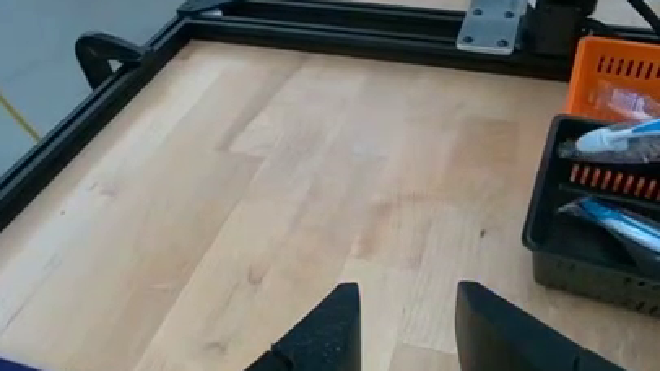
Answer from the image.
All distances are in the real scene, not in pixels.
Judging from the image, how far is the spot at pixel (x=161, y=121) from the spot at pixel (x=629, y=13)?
~446 mm

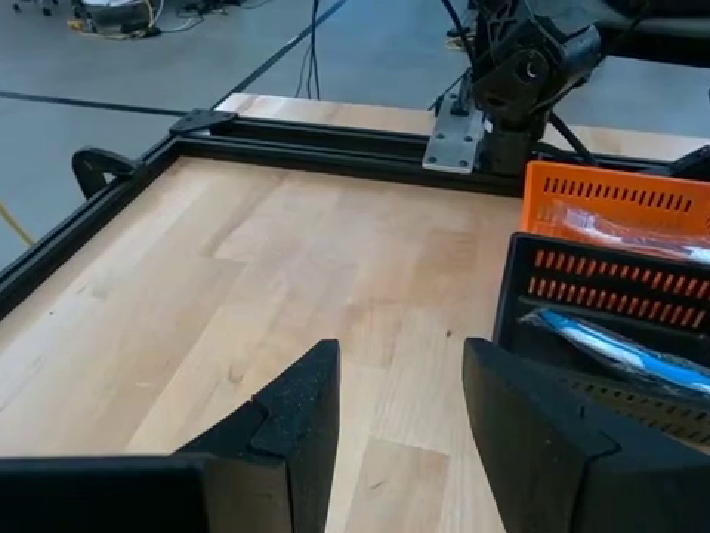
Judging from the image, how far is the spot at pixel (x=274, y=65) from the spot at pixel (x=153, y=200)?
~2962 mm

